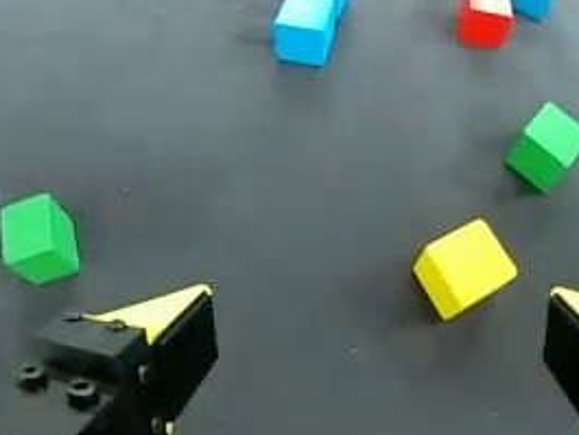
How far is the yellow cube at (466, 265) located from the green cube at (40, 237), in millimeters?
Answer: About 189 mm.
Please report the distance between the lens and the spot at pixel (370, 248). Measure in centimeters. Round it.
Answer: About 22 cm.
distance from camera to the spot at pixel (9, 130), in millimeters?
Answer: About 256 mm.
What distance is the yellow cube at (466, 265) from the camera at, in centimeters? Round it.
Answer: About 18 cm.
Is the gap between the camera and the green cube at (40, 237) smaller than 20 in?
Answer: Yes.
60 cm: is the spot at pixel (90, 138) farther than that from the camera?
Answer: No.
